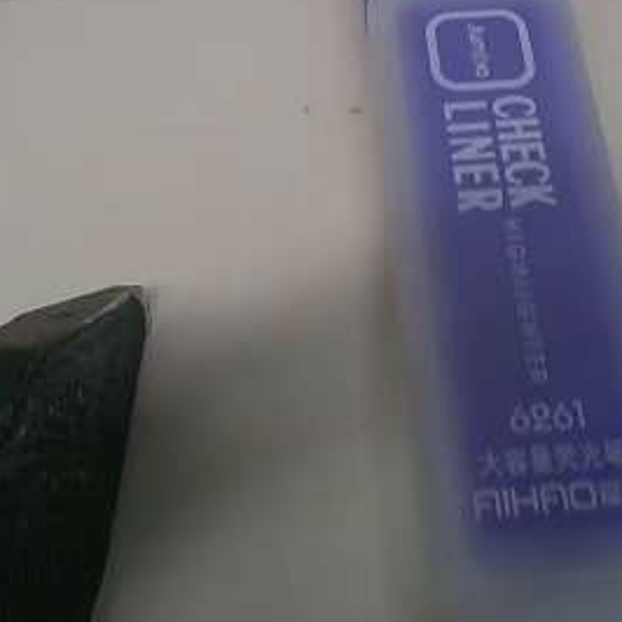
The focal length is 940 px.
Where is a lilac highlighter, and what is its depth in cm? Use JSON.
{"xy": [524, 344], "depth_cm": 8.7}
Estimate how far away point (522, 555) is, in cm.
7.9
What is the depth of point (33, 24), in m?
0.127
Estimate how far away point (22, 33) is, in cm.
12.6
